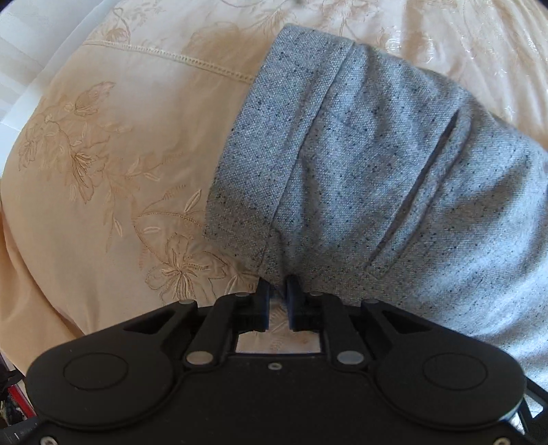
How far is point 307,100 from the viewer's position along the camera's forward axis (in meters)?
0.13

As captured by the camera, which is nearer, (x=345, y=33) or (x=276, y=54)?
(x=276, y=54)

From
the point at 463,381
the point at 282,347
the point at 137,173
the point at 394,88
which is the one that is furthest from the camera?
the point at 137,173

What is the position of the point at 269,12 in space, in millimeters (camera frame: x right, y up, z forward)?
(-9, 200, 180)

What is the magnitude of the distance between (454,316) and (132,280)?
23.7 cm

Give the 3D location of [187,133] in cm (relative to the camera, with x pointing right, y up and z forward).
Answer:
(-7.0, 7.0, 17.9)

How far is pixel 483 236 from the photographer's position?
0.422 feet

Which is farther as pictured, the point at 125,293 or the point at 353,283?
the point at 125,293

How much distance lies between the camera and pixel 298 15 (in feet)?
0.58

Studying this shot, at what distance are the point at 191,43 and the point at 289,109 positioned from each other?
0.476ft

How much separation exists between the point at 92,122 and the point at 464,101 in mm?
308

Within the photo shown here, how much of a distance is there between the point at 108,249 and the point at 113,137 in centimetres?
9.9

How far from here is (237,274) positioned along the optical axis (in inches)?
6.51

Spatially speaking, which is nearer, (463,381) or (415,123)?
(463,381)

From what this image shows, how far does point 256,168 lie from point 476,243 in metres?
0.15

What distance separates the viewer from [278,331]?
159 mm

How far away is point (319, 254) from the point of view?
5.70 inches

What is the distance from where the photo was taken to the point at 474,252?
0.13 m

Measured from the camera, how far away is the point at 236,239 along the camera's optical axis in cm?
14.8

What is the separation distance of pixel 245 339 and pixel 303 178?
112 mm

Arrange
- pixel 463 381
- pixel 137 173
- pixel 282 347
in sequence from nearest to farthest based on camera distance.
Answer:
1. pixel 463 381
2. pixel 282 347
3. pixel 137 173

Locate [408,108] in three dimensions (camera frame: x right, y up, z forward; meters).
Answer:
(0.075, 0.067, 0.123)

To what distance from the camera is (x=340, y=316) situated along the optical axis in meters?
0.08
